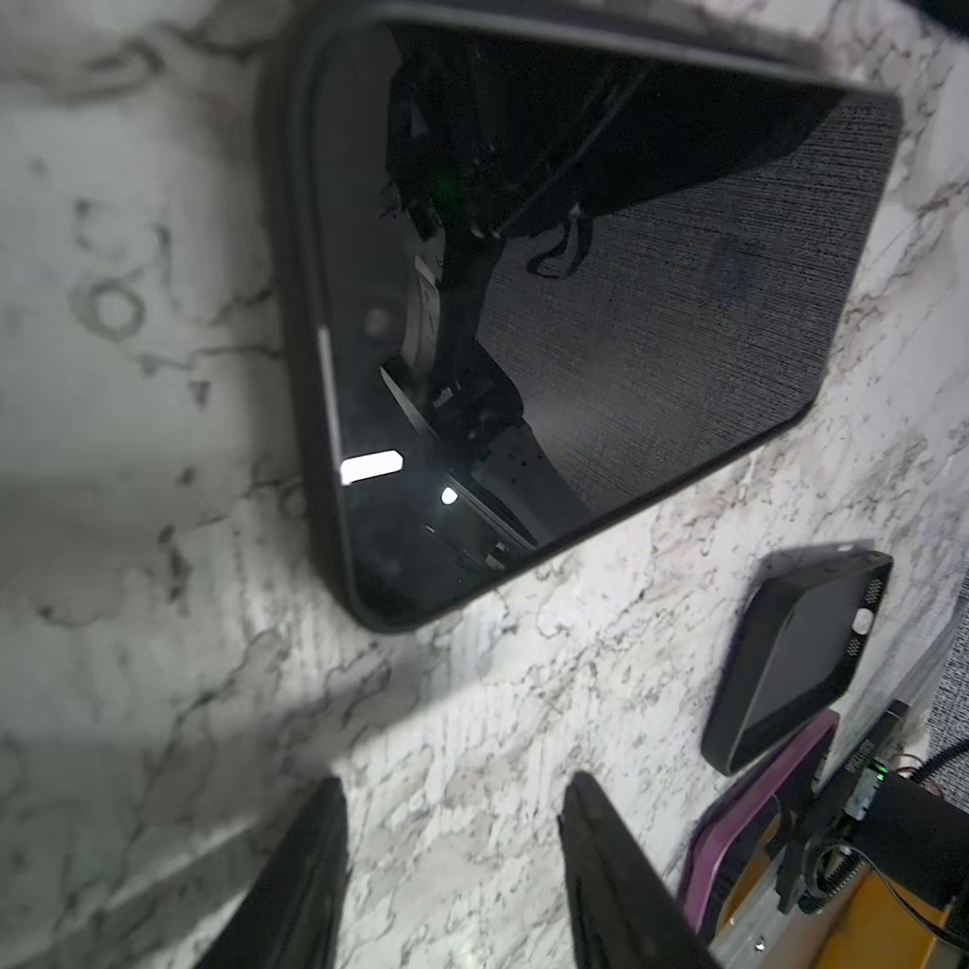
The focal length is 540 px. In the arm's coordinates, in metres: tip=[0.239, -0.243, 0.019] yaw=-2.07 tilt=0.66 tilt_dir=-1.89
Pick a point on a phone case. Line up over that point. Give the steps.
Phone case: pixel (303, 351)
Going straight down, the gripper lands at: (399, 759)
Error right in the image: about -0.013 m
Error up in the image: about 0.072 m
Image right, in the arm's axes = (cos(yaw), sin(yaw)) = (cos(-2.07), sin(-2.07)) = (-0.479, -0.878)
Image up, in the arm's axes = (-sin(yaw), cos(yaw)) = (0.878, -0.479)
Move = error right * image right + error up * image up = -0.013 * (-0.479, -0.878) + 0.072 * (0.878, -0.479) = (0.069, -0.023) m
Goal = tip + move = (0.239, -0.243) + (0.069, -0.023) = (0.308, -0.266) m
Length of the move = sqrt(0.069^2 + (-0.023)^2) = 0.073 m
Lined up before moving (within 0.02 m)? 0.073 >= 0.02, so no
